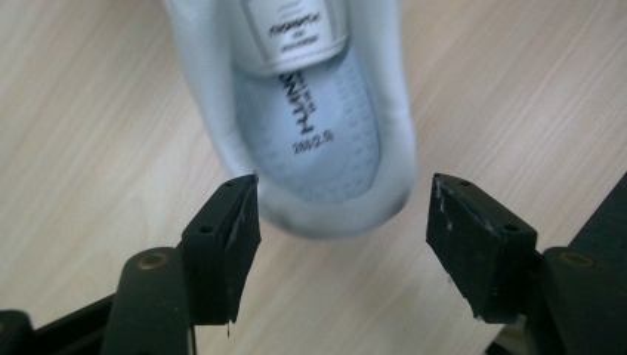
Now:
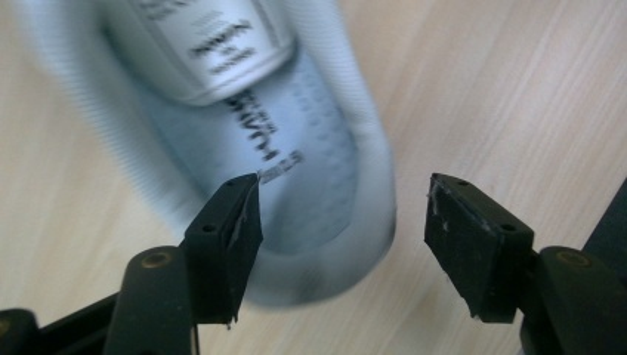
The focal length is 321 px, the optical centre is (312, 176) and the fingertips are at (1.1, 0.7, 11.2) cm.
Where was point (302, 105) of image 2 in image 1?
[341, 94]
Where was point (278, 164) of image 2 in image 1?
[311, 139]
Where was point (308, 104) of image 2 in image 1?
[346, 94]
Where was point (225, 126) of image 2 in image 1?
[275, 98]
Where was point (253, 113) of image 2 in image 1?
[300, 91]
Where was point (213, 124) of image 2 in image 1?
[265, 94]
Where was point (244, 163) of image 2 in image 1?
[284, 132]
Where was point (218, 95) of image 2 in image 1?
[277, 70]
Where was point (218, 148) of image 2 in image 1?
[264, 115]
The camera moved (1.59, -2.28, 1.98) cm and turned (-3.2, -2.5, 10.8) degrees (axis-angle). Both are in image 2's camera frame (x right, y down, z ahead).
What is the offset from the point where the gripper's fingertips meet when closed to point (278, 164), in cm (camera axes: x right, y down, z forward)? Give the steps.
Same point in image 1: (311, 139)
Lens distortion: small
Without the rotation = (311, 139) rotated by (3.2, 2.5, -10.8) degrees = (316, 120)
Shift in y = 120 - 164 = -44 px
Pixels from centre = 120 - 176 = -56 px
Depth = (focal length × move down - pixels from centre × move ahead) / shift = (321 × (-2.28) - (-56) × 1.98) / (-44) = (-731.88 - (-110.88)) / (-44) = -621 / (-44) = 14.1 cm
Right of the camera = (x - centre x) × depth / focal length = (278 - 312) × 14.1 / 321 = -1.5 cm
Down from the camera = (y - centre y) × depth / focal length = (164 - 176) × 14.1 / 321 = -0.5 cm
Offset = (right, down, depth) - fingertips = (-1.5, -0.5, 14.1) - (1.1, 0.7, 11.2) = (-2.6, -1.2, 2.9) cm
Between the fingers? no
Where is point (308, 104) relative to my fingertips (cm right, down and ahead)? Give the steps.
Same point in image 1: (346, 94)
Lens distortion: small
Without the rotation = (346, 94) rotated by (3.2, 2.5, -10.8) degrees = (343, 68)
Shift in y = 68 - 104 = -36 px
Pixels from centre = 68 - 176 = -108 px
Depth = (focal length × move down - pixels from centre × move ahead) / shift = (321 × (-2.28) - (-108) × 1.98) / (-36) = (-731.88 - (-213.84)) / (-36) = -518.04 / (-36) = 14.4 cm
Right of the camera = (x - centre x) × depth / focal length = (308 - 312) × 14.4 / 321 = -0.2 cm
Down from the camera = (y - centre y) × depth / focal length = (104 - 176) × 14.4 / 321 = -3.2 cm
Offset = (right, down, depth) - fingertips = (-0.2, -3.2, 14.4) - (1.1, 0.7, 11.2) = (-1.3, -3.9, 3.2) cm
Between the fingers? no
